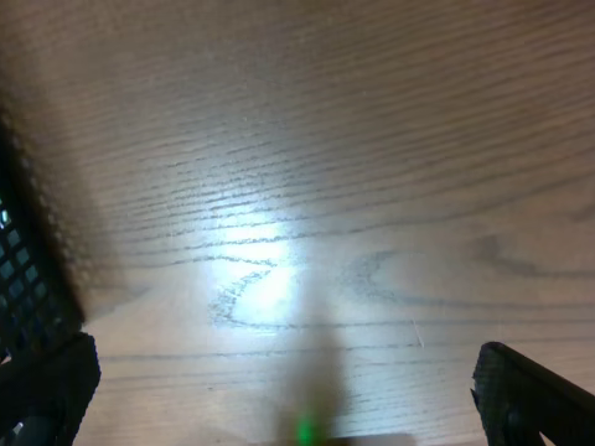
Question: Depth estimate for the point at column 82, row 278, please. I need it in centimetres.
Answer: 26.4

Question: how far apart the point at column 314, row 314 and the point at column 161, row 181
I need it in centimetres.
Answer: 12.8

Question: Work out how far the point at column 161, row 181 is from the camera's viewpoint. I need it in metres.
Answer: 0.231

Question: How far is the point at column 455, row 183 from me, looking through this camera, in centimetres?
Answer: 22.2

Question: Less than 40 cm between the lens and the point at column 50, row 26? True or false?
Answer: True.

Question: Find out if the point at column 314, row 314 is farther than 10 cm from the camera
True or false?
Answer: True.

